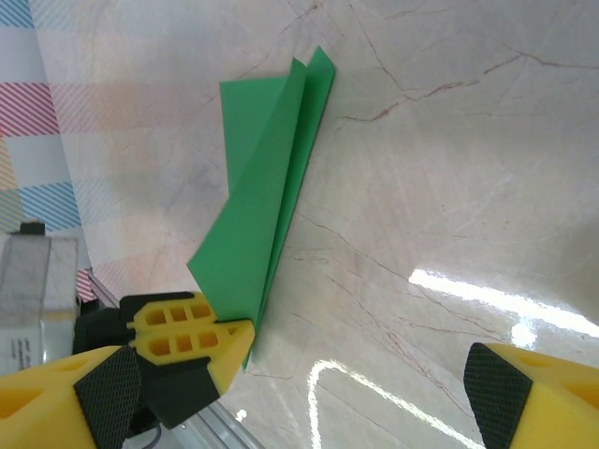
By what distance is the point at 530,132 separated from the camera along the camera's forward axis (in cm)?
10.0

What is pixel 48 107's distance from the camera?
65.1cm

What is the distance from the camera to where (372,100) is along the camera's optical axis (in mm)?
136

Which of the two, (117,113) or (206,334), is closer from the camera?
(206,334)

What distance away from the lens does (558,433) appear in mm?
62

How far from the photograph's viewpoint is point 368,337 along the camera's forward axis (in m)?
0.166

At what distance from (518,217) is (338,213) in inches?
2.85

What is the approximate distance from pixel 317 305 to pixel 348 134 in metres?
0.088

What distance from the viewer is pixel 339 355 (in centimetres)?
18.5

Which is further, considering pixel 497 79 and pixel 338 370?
pixel 338 370

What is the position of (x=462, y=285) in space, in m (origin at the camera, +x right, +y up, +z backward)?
(0.058, -0.021, -0.126)

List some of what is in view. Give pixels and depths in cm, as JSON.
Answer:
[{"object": "folded green paper plane", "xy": [267, 179], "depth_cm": 16.8}]

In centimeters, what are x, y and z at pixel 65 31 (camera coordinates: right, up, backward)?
(-27.7, 23.5, -44.0)

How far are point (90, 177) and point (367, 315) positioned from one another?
490 millimetres

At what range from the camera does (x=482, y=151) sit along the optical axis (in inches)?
4.35

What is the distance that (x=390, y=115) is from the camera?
131 millimetres

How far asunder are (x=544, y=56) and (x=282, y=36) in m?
0.107

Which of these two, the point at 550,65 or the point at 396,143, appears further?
the point at 396,143
